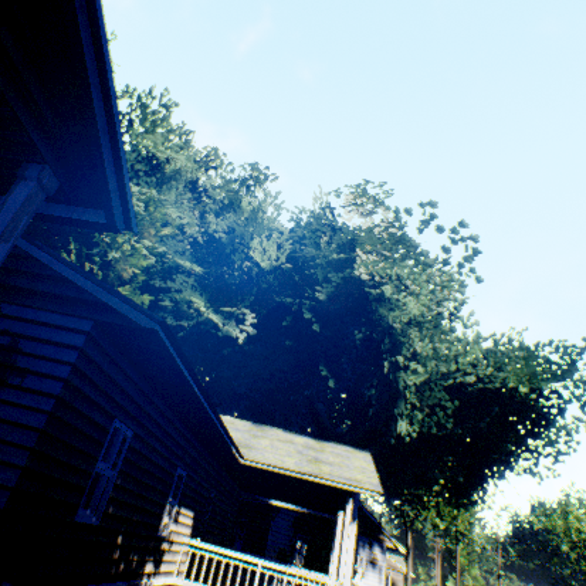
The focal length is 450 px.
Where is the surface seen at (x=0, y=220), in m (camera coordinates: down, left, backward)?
(-0.58, 2.33, -3.44)

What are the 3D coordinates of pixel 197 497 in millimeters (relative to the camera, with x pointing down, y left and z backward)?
(6502, 3121, -15549)

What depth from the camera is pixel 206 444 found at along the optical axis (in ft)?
48.0

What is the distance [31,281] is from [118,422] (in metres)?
2.98

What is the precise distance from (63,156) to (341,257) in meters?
21.5

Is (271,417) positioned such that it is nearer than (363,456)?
No

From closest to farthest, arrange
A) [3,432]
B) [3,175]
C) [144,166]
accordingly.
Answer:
[3,175] < [3,432] < [144,166]

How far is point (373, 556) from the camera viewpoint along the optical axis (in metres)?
31.9

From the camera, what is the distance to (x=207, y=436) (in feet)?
43.6

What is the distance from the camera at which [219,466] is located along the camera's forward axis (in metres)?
18.0

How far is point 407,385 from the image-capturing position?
21.3 metres

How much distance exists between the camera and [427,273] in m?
23.5

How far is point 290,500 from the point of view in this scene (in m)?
22.9

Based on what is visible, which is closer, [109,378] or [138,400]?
[109,378]

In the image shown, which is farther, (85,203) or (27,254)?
(27,254)

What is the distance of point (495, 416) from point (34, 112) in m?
26.2

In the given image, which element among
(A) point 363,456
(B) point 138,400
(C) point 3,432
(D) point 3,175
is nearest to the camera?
(D) point 3,175

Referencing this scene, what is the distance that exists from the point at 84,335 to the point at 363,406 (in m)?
22.6

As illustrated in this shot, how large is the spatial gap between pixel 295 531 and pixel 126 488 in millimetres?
21161

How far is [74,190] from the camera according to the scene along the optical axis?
4.06m

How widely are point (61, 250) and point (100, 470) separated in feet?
53.8

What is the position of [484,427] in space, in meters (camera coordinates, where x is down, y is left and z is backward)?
(6.14, -8.92, -22.90)

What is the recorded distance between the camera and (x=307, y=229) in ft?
82.7
